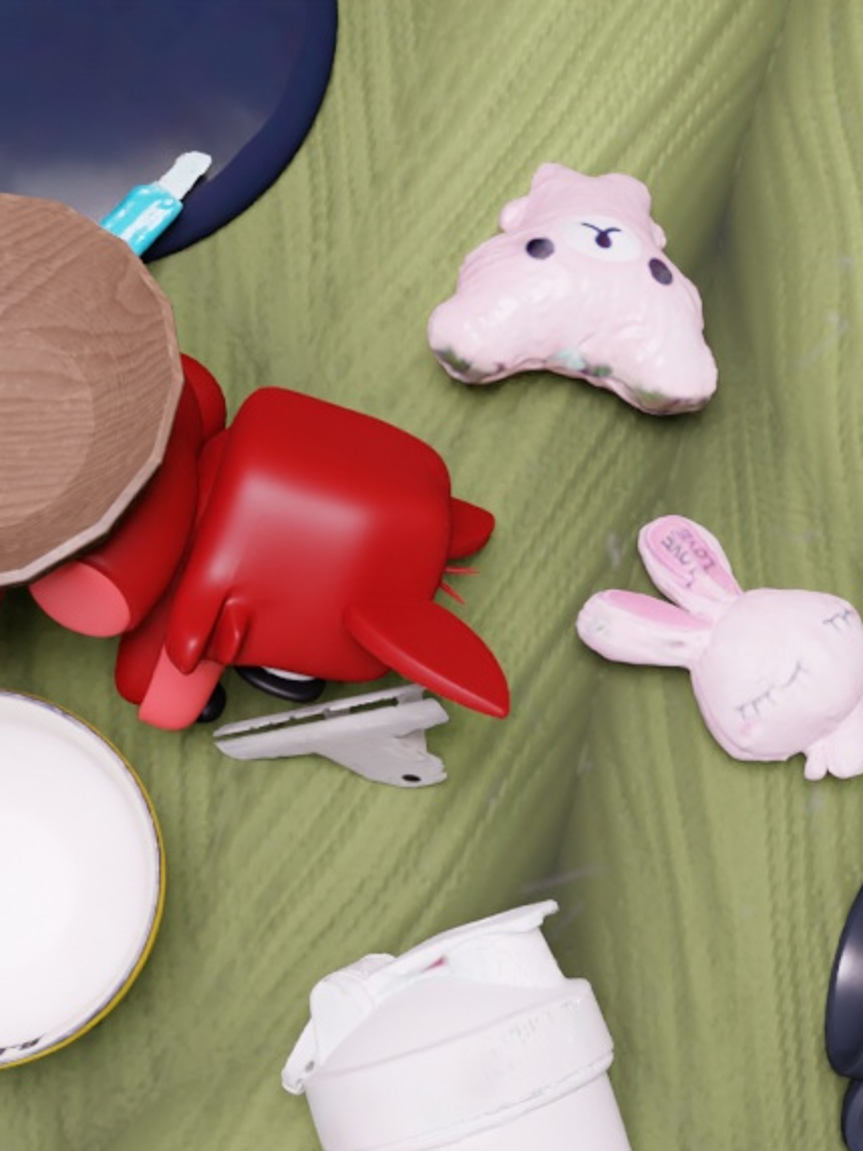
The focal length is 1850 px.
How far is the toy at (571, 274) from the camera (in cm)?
63.6
